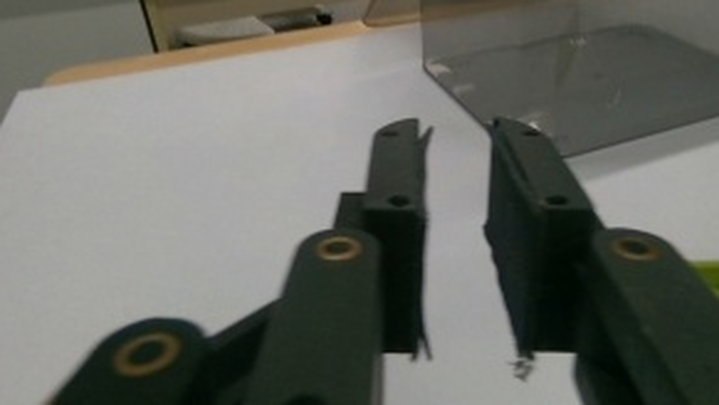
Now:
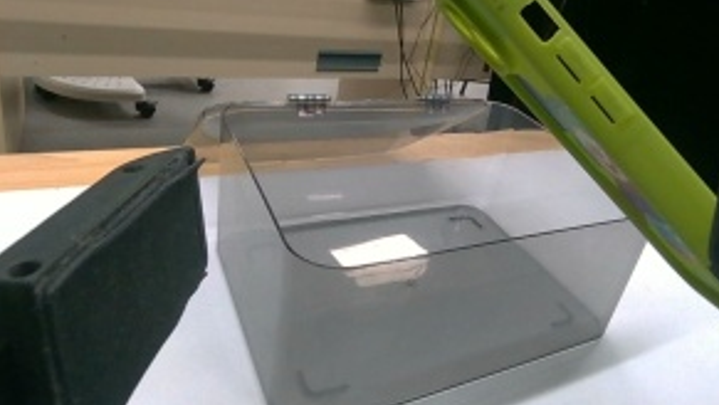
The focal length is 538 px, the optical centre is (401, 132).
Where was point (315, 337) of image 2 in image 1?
[552, 69]
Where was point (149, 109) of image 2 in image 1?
hidden
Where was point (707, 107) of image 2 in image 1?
out of view
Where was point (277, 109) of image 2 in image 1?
out of view
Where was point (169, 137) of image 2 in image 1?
hidden
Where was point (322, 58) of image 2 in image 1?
out of view
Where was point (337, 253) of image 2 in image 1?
hidden
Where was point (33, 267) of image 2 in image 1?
on the gripper
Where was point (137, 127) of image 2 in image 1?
hidden
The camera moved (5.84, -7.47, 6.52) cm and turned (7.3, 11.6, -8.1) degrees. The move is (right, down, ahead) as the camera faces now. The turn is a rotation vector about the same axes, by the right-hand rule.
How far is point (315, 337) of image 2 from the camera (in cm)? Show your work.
Same point in image 1: (552, 69)
Lens distortion: small
With the camera's turn undone = (552, 69) rotated by (-7.3, -11.6, 8.1) degrees = (441, 152)
Disparity in y = 152 - 337 = -185 px
Pixels from centre = 152 - 132 = 20 px
Depth = (focal length * move down - pixels from centre * move ahead) / disparity = (538 * (-7.47) - 20 * 6.52) / (-185) = (-4018.86 - 130.4) / (-185) = -4149.26 / (-185) = 22.4 cm
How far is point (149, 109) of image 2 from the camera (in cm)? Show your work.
Same point in image 1: hidden, so can't triangulate
Depth: about 188.9 cm
